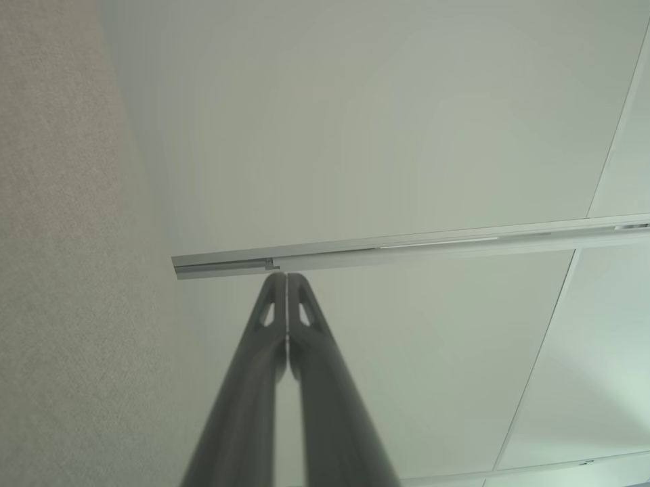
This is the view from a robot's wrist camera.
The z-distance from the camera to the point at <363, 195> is 56 centimetres.
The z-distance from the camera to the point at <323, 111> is 50 centimetres.
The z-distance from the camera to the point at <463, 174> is 56 centimetres.
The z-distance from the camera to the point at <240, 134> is 50 centimetres.
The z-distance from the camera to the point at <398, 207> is 57 centimetres.
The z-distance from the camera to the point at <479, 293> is 68 centimetres.
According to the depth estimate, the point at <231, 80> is 47 centimetres from the camera.
